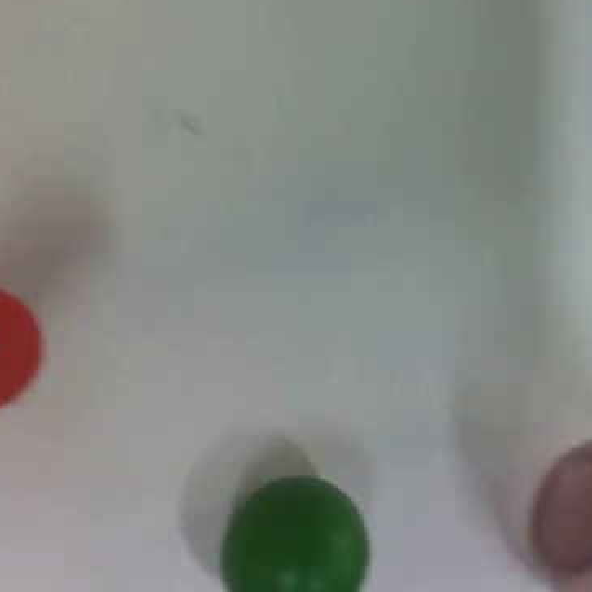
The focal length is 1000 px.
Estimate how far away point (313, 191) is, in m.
0.324
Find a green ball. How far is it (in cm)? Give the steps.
Pixel: (296, 535)
Edges: (225, 534), (366, 534)
Span in pixels = 366 − 225 = 141 px
Real span ≈ 4.1 cm
Distance = focal length × real span / span in pixels = 1000 × 4.1 / 141 = 29.1 cm
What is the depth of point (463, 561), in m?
0.354
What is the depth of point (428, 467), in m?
0.346
